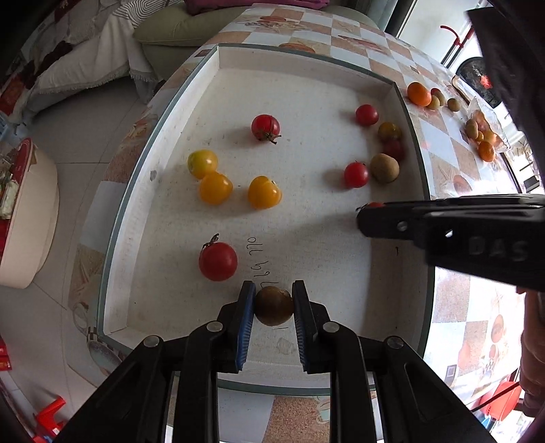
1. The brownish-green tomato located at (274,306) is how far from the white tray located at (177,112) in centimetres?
16.5 cm
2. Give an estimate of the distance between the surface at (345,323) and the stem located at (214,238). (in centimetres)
10.5 cm
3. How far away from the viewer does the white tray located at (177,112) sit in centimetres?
14.2 cm
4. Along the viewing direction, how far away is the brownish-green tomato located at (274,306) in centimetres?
11.0 cm
